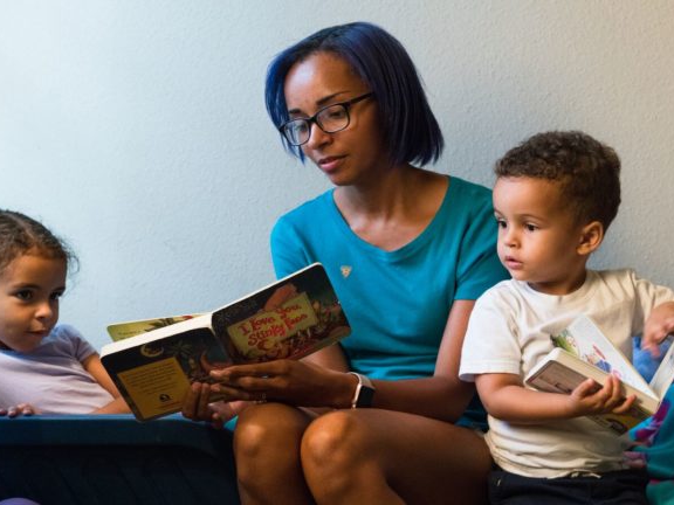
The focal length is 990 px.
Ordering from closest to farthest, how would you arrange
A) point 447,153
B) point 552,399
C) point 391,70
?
point 552,399 → point 391,70 → point 447,153

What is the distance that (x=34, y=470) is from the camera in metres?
1.76

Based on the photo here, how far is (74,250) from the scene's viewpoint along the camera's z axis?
230 cm

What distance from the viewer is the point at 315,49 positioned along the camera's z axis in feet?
5.99

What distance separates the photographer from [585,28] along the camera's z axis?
207 cm

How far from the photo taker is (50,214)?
2.32 metres

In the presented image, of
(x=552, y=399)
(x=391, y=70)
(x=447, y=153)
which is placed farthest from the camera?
(x=447, y=153)

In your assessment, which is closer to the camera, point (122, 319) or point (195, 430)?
point (195, 430)

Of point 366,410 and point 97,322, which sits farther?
point 97,322

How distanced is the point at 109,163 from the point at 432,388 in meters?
1.04

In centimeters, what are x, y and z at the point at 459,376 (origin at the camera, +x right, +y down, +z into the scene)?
(20, 21, 164)

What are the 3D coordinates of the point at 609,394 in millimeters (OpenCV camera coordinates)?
(375, 196, 1354)

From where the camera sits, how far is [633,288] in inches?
63.1

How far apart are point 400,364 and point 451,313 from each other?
144mm

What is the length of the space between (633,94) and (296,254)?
80 centimetres

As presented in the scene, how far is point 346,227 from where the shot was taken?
1869mm

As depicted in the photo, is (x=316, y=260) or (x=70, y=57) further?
(x=70, y=57)

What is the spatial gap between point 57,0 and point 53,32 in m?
0.07

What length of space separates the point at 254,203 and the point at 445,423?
82cm

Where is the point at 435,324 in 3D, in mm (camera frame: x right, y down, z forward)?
(179, 130, 1788)

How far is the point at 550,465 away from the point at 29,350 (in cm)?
107

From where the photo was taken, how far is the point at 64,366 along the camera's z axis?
2.05m

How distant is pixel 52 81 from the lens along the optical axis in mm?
2297
